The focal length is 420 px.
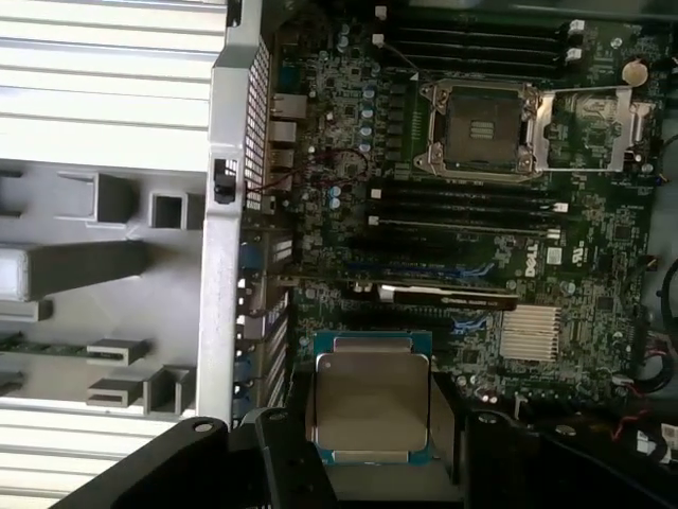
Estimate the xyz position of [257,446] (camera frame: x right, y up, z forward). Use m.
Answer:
(-0.020, -0.046, 0.103)

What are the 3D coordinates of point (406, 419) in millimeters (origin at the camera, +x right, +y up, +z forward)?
(25, -61, 158)

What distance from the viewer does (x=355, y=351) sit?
157 mm

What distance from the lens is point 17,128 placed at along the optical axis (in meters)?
0.36

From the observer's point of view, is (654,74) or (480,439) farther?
(654,74)

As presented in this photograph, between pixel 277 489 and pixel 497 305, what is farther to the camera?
pixel 497 305

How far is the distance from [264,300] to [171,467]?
14.9 centimetres

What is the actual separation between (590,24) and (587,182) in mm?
123

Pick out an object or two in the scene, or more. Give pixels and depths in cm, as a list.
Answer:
- green motherboard (593, 265): 33.9 cm

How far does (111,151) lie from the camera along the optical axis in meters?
0.36

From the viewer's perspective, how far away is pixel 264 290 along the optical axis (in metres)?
0.23

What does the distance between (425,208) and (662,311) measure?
213 mm

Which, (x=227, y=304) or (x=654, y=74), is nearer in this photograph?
(x=227, y=304)

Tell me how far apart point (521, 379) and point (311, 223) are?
21.6cm

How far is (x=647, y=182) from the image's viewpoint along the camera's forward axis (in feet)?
1.09

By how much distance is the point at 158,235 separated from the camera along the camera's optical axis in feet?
1.17

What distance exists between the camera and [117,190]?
1.115ft

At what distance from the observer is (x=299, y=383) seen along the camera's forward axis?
0.14m
